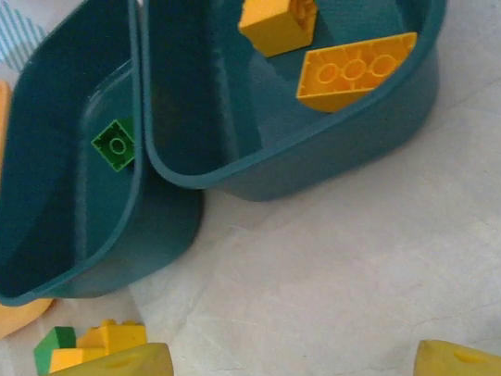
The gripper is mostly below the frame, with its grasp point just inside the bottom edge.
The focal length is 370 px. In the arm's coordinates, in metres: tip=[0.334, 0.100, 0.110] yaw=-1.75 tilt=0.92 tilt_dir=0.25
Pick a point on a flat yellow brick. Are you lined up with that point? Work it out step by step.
Flat yellow brick: at (356, 68)
Going straight down, the gripper lands at: (390, 357)
Offset right in the picture ~ 0.004 m
Offset up in the picture ~ 0.150 m
Picture right, in the arm's axes = (cos(yaw), sin(yaw)) = (cos(-1.75), sin(-1.75)) = (-0.178, -0.984)
Picture up, in the arm's axes = (-sin(yaw), cos(yaw)) = (0.984, -0.178)
Move = offset right * picture right + offset up * picture up = 0.004 * (-0.178, -0.984) + 0.150 * (0.984, -0.178) = (0.147, -0.031) m
New position = tip + move = (0.334, 0.100) + (0.147, -0.031) = (0.481, 0.069) m
Distance to move = sqrt(0.147**2 + (-0.031)**2) = 0.150 m
Lined up (within 0.02 m)? 0.150 >= 0.02, so no
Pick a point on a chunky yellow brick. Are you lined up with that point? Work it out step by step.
Chunky yellow brick: at (277, 22)
Going straight down, the gripper lands at: (390, 357)
Offset right in the picture ~ -0.042 m
Offset up in the picture ~ 0.203 m
Picture right, in the arm's axes = (cos(yaw), sin(yaw)) = (cos(-1.75), sin(-1.75)) = (-0.178, -0.984)
Picture up, in the arm's axes = (-sin(yaw), cos(yaw)) = (0.984, -0.178)
Move = offset right * picture right + offset up * picture up = -0.042 * (-0.178, -0.984) + 0.203 * (0.984, -0.178) = (0.207, 0.005) m
New position = tip + move = (0.334, 0.100) + (0.207, 0.005) = (0.541, 0.105) m
Distance to move = sqrt(0.207**2 + 0.005**2) = 0.207 m
Lined up (within 0.02 m)? 0.207 >= 0.02, so no
